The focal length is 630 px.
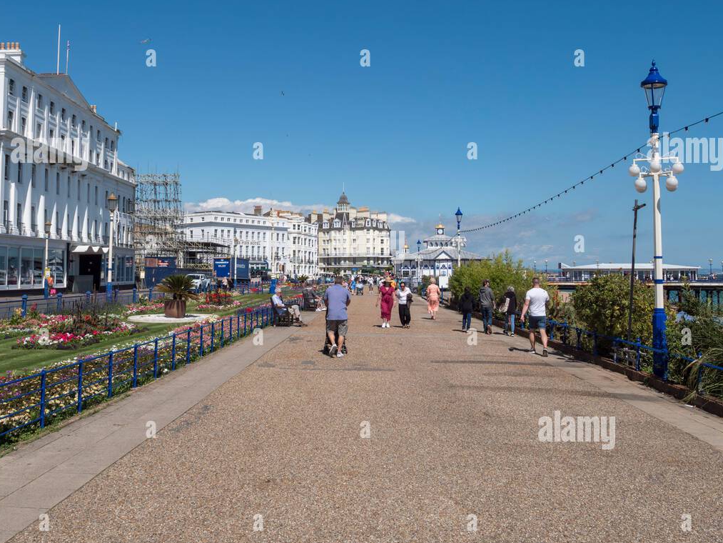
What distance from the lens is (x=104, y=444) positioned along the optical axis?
738cm

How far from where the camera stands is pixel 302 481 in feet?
20.0

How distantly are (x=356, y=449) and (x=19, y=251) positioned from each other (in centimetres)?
4682

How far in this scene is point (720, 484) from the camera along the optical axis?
610 cm

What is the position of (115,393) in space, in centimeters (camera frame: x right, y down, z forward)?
(-408, 203, 1053)

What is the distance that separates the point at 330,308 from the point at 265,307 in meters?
9.60

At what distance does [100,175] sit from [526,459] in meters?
67.1

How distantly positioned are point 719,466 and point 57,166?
194 ft

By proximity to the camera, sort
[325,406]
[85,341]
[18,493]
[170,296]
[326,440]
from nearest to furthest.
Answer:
[18,493] → [326,440] → [325,406] → [85,341] → [170,296]

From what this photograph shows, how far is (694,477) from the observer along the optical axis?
20.8 feet

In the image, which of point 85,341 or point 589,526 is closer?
point 589,526

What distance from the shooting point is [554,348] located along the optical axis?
1783 centimetres

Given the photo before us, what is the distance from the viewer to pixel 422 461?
267 inches

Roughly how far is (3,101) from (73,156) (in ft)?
40.0

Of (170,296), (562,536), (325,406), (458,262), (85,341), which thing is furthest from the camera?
(458,262)

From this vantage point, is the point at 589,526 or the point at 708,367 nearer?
the point at 589,526

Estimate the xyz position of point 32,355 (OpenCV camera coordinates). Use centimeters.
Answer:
(-805, 206, 1551)

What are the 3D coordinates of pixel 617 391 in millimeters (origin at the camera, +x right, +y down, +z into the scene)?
(4546, 2142, 11195)

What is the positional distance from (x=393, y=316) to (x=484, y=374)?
18.4 metres

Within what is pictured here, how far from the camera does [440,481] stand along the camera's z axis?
241 inches

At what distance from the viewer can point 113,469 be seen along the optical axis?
6.44 metres

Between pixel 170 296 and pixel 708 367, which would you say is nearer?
pixel 708 367

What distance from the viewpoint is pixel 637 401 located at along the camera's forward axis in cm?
1036
